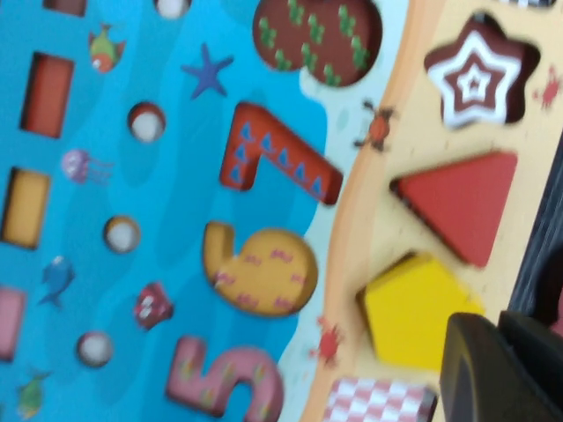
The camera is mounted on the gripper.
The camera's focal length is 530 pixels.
Along the viewing direction, how far away is the triangle at (462, 202) (cm)? Round it. Digits only.
Answer:
17
Depth estimate for the pentagon at (414, 308), please. Give it in cm. Round it. Digits only.
Answer:
17
From the camera, how far is the surface at (46, 401) (cm)? Round it. Digits only.
Answer:
18
Give me the depth of the surface at (547, 188). Give it in cm. Round it. Digits only.
Answer:
17
